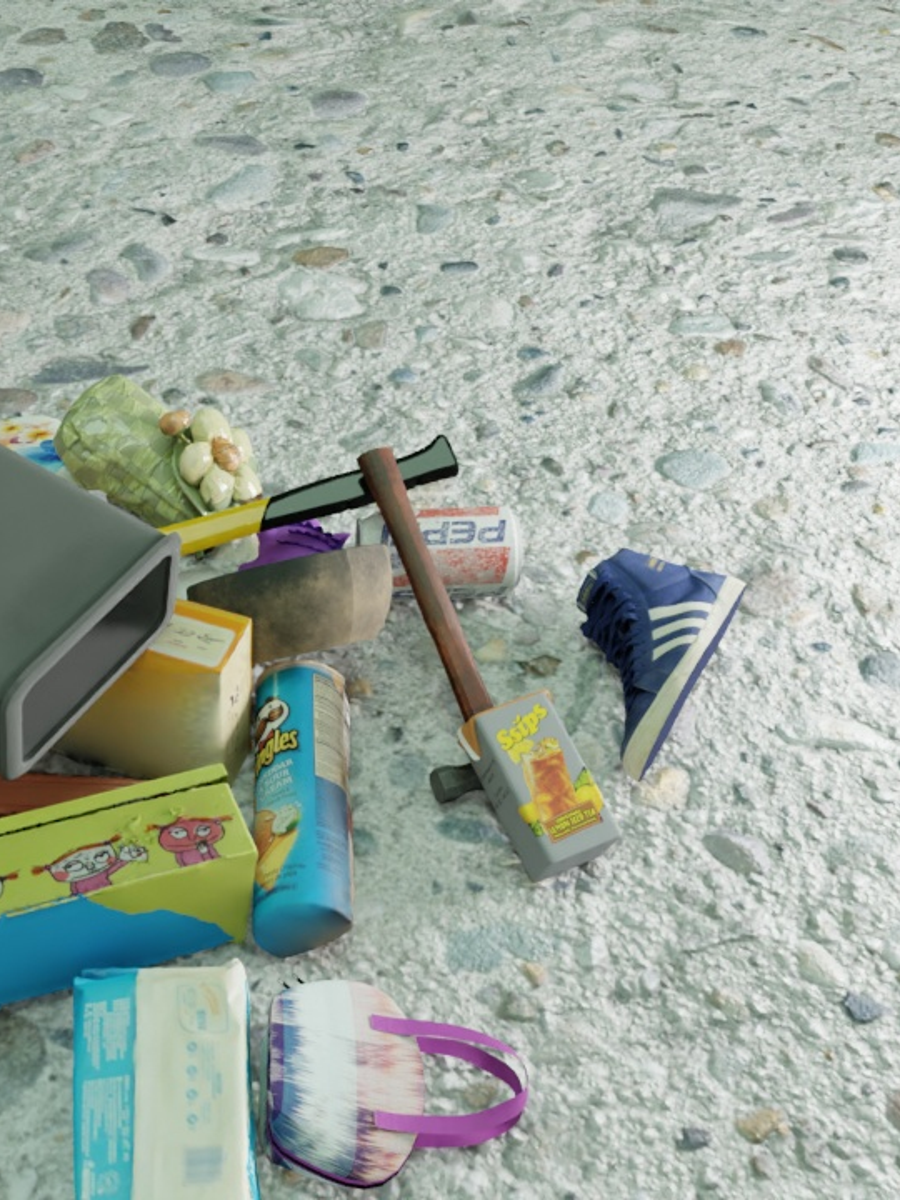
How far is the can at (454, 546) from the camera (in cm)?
131.9
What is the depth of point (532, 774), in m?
1.105
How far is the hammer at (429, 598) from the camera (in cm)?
122.5
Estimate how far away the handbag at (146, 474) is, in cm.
136.4
